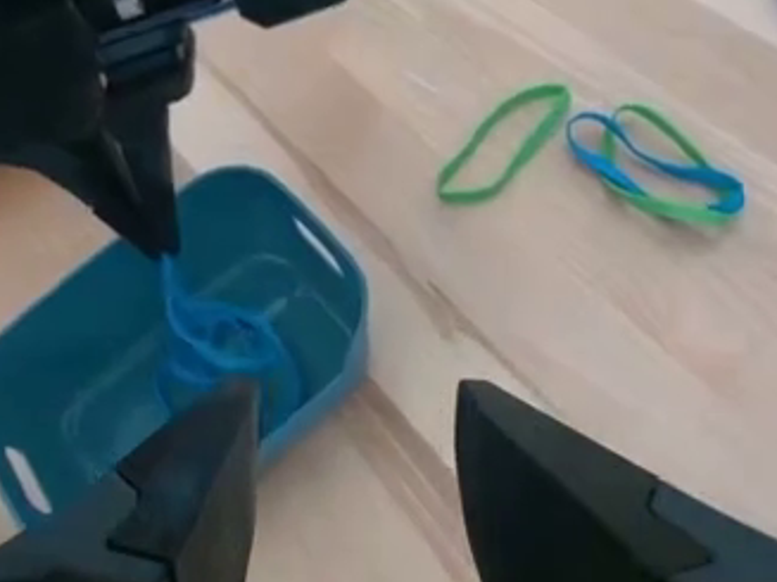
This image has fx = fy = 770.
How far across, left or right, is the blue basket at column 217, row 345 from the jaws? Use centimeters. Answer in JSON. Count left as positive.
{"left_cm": 4.2}

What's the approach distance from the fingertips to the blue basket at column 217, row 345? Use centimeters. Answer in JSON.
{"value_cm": 20.7}

